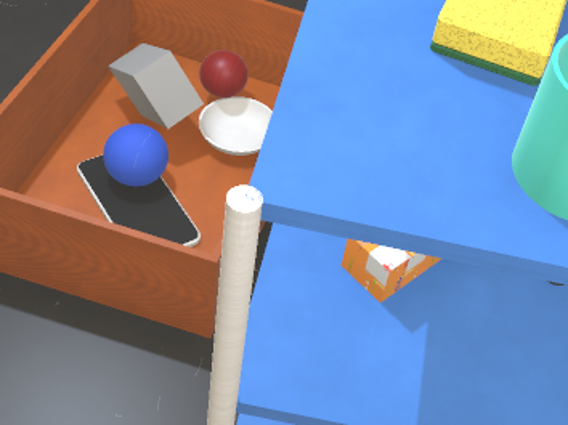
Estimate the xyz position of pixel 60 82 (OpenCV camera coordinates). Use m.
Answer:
(-0.239, -0.141, 1.011)

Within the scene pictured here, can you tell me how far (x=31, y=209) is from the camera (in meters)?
0.843

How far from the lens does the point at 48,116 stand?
3.321ft

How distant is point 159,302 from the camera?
887 millimetres

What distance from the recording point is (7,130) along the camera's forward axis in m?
0.931

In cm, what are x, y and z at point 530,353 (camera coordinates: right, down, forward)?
(18.2, 10.5, 66.6)

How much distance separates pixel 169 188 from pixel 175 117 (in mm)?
77

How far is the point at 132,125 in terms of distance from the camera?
3.205 ft

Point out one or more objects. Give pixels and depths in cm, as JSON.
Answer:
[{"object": "block", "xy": [156, 84], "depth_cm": 98.7}]

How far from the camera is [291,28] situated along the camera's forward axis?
1.077 meters

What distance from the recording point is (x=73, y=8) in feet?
3.971

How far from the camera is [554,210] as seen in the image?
48.1 centimetres
